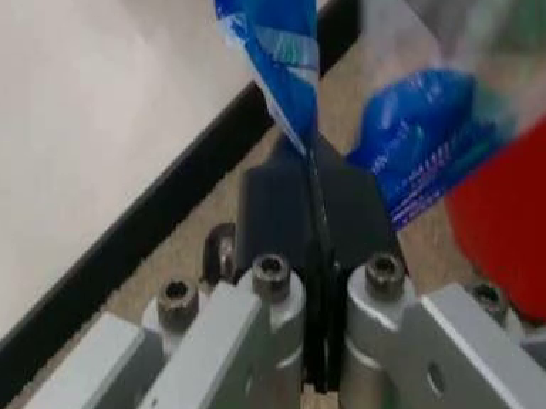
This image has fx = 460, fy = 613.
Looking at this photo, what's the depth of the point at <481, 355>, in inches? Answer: ~2.6 inches
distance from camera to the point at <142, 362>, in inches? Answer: ~3.1 inches
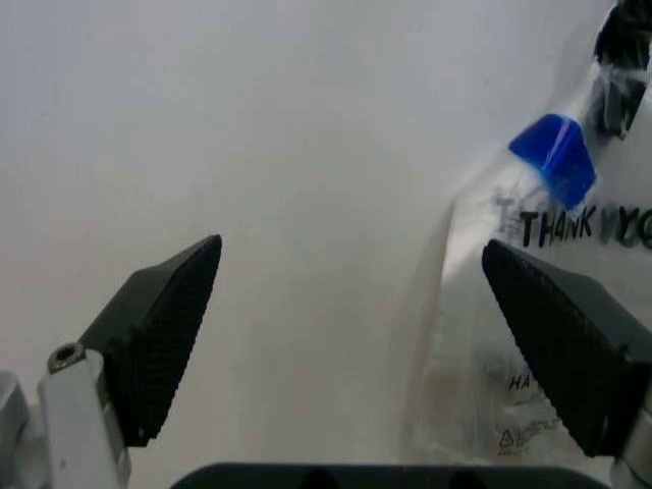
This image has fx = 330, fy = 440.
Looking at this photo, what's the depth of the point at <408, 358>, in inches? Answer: ~17.2 inches
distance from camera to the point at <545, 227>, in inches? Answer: ~14.4 inches
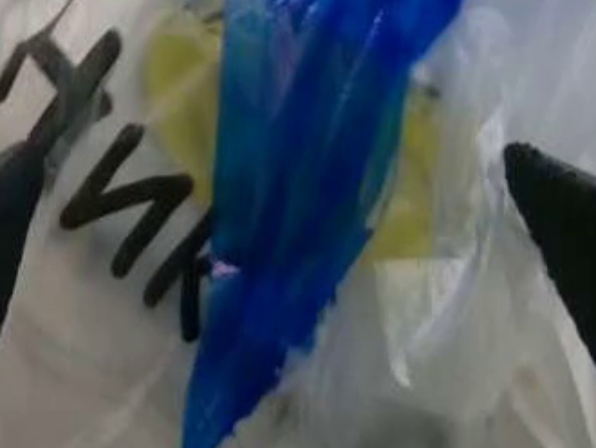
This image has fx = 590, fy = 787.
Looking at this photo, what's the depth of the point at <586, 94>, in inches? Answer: ~6.3 inches
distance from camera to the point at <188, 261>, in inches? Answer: ~7.7 inches
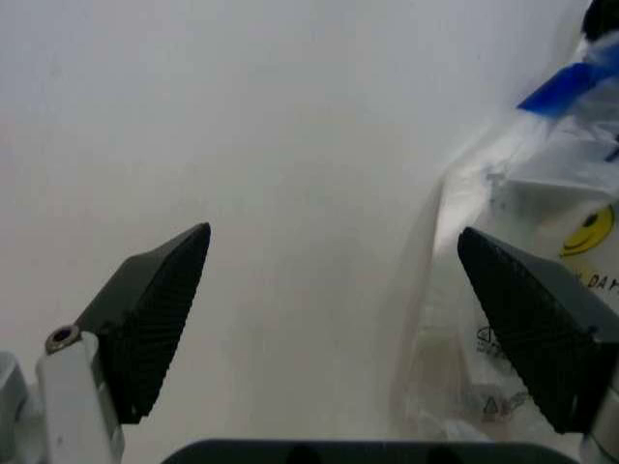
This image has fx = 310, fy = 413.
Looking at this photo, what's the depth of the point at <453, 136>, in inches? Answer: ~14.9 inches
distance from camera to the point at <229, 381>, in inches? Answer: ~17.0 inches
